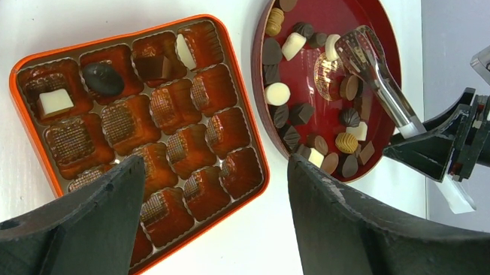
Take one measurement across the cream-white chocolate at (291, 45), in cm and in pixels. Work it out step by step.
Real span: about 3.2 cm
Edges: (284, 56), (300, 34)
Apparent span = sqrt((300 - 284)^2 + (56 - 34)^2) = 27 px
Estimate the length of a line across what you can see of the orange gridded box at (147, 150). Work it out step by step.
Real span: about 18.2 cm
Edges: (111, 37), (179, 247)
Apparent span = sqrt((179 - 111)^2 + (247 - 37)^2) = 221 px
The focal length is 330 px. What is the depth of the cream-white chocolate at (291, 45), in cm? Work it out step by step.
Depth = focal length * real span / apparent span = 330 * 3.2 / 27 = 39.1 cm
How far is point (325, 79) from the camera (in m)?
0.458
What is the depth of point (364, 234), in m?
0.070
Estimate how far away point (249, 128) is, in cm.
32.4
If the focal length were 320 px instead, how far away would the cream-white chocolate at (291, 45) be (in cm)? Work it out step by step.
Depth = focal length * real span / apparent span = 320 * 3.2 / 27 = 37.9 cm
